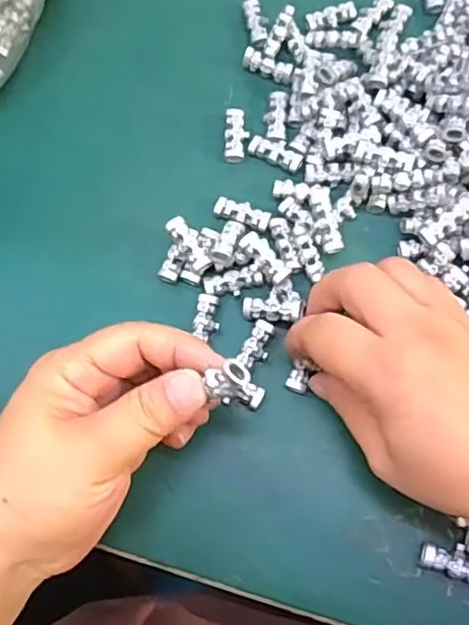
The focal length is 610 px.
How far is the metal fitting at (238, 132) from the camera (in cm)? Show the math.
Opposite edges: (237, 108), (236, 162)
Real span ≈ 3.0 cm
Span in pixels = sqrt((237 - 236)^2 + (162 - 108)^2) = 54 px
Distance = focal length * real span / span in pixels = 610 * 3.0 / 54 = 33.9 cm
